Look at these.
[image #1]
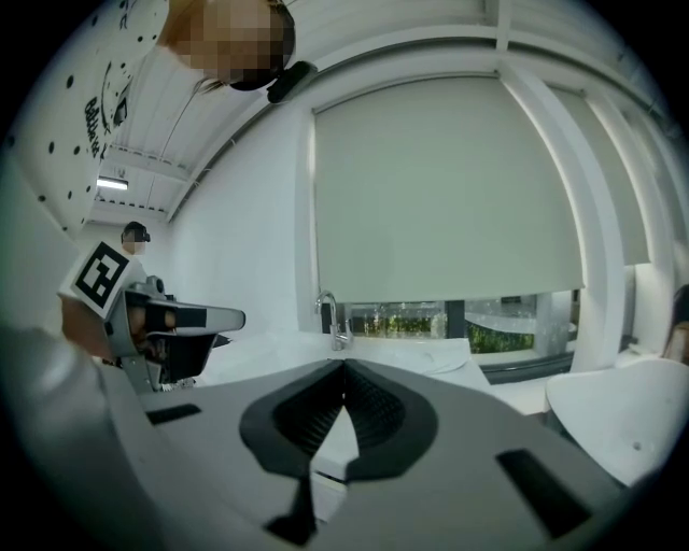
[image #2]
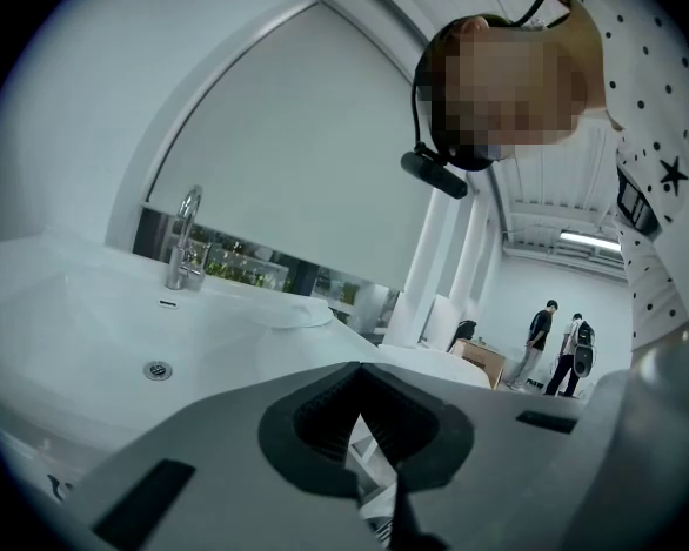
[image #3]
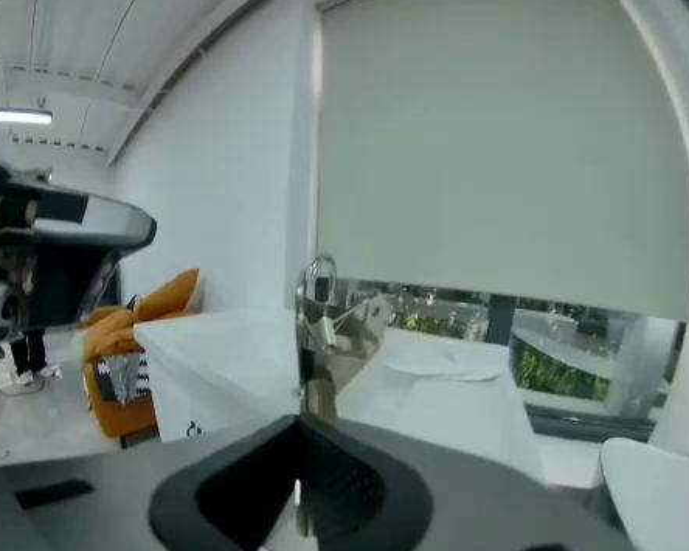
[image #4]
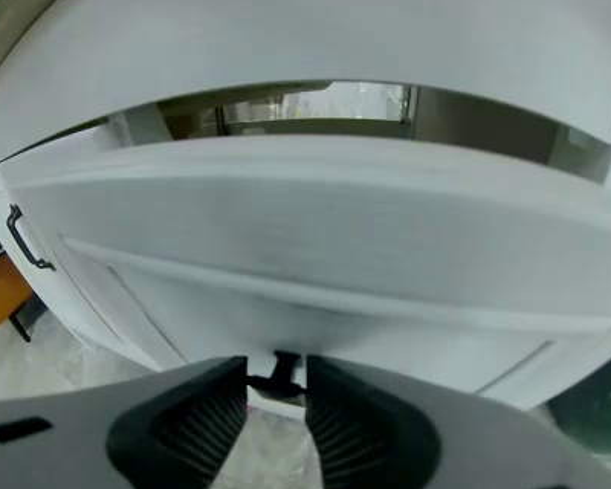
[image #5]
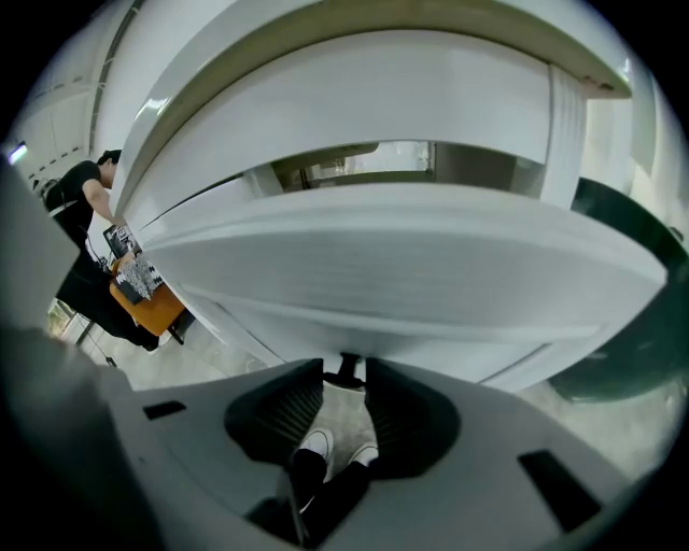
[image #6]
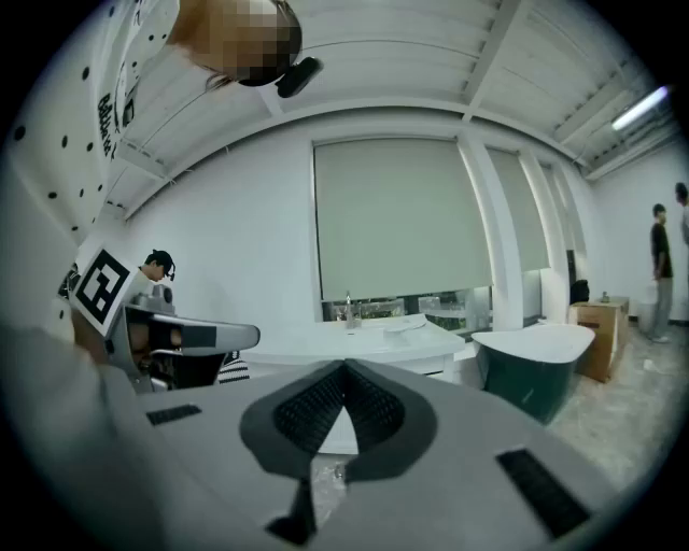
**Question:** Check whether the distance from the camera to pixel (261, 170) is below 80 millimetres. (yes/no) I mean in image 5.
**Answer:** No.

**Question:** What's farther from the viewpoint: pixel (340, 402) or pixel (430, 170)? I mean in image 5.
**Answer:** pixel (340, 402)

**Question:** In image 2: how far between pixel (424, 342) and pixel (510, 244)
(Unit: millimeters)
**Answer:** 3010

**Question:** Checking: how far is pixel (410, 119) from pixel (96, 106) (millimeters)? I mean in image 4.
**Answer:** 466

